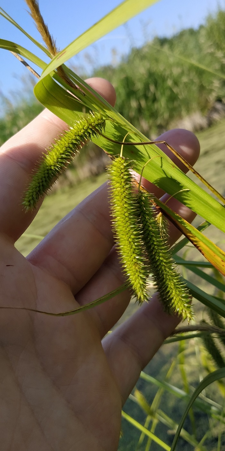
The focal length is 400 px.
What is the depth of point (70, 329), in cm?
18.3
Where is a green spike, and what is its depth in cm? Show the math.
Pixel: (61, 156)
Edge pixels: (22, 203), (96, 113)
Span in the image = √((96 - 22)² + (203 - 113)²) = 117 px
True span ≈ 4.4 cm
Depth = focal length · true span / span in the image = 400 · 4.4 / 117 = 15.0 cm
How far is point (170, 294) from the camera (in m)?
0.161
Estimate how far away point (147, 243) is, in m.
0.157
